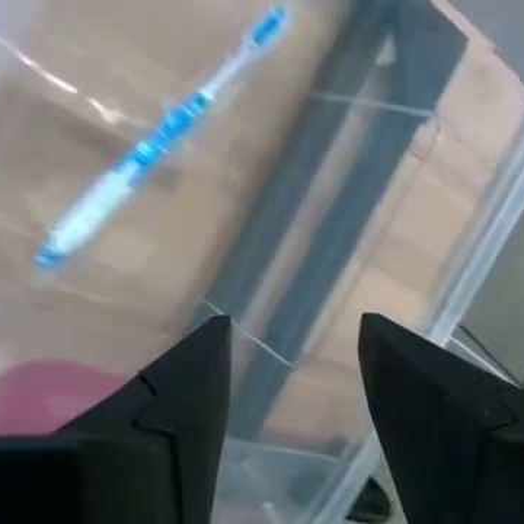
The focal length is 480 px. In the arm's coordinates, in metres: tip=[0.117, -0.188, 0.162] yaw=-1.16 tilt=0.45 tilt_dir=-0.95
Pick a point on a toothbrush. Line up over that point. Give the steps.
Toothbrush: at (115, 187)
Spot straight below the gripper: (146, 215)
Error right in the image ≈ -0.015 m
Error up in the image ≈ 0.016 m
Image right, in the arm's axes = (cos(yaw), sin(yaw)) = (cos(-1.16), sin(-1.16)) = (0.399, -0.917)
Image up, in the arm's axes = (-sin(yaw), cos(yaw)) = (0.917, 0.399)
Move = error right * image right + error up * image up = -0.015 * (0.399, -0.917) + 0.016 * (0.917, 0.399) = (0.009, 0.020) m
New position = tip + move = (0.117, -0.188) + (0.009, 0.020) = (0.126, -0.168) m
Distance to move = sqrt(0.009^2 + 0.020^2) = 0.022 m
Lined up before moving (within 0.02 m)? 0.022 >= 0.02, so no
